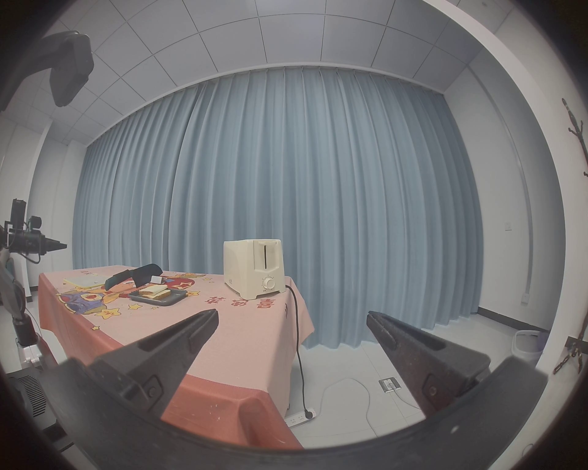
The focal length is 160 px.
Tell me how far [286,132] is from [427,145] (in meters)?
1.347

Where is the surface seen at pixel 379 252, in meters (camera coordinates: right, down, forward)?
(0.662, 0.135, 1.143)

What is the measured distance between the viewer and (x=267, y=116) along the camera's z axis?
1.243 metres

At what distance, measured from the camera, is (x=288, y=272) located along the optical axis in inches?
45.91

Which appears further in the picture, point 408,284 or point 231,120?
point 231,120

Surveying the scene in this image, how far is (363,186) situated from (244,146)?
103.7 cm

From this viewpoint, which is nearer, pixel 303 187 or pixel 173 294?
pixel 173 294

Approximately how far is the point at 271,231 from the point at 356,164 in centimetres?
84.7

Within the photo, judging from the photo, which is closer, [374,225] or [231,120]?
[374,225]

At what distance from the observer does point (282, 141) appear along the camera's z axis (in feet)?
3.902

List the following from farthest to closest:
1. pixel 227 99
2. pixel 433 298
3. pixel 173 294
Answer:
pixel 227 99 → pixel 433 298 → pixel 173 294

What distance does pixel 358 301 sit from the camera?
1122mm

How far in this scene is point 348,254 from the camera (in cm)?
116.0

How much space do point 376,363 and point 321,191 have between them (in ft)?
4.429

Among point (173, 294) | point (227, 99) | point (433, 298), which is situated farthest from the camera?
point (227, 99)

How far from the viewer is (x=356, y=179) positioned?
116.0 cm

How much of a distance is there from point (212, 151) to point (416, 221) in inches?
73.30

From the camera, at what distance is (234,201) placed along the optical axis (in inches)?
46.68

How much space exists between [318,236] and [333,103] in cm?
124.0

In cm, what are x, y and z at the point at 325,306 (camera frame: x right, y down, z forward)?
(24.6, 55.0, 115.3)

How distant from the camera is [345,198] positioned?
1.175 metres

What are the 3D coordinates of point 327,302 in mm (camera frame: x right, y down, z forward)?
(256, 516, 1150)

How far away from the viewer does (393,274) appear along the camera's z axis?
1129mm
